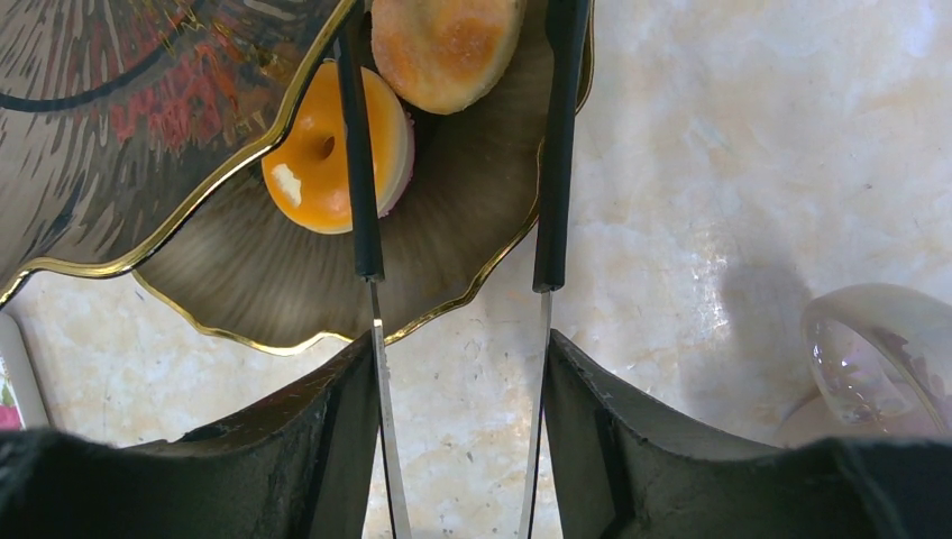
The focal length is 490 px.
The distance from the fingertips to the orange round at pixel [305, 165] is 0.10 metres.
